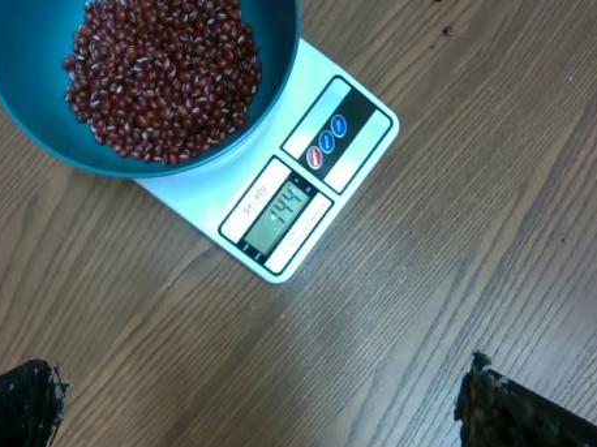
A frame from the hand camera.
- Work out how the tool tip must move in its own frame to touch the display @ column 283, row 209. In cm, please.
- The TCP reaches the display @ column 283, row 209 after a tool-frame translation of 1.4 cm right, 4.3 cm down and 20.7 cm forward.
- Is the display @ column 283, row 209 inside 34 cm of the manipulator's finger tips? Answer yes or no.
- yes
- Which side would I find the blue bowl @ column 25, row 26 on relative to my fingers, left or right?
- Pretty sure it's left.
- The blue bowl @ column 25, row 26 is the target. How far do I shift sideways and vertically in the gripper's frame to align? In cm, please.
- The gripper should go 13.9 cm left and 7.4 cm up.
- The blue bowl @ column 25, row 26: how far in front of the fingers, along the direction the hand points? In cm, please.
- About 20.3 cm.
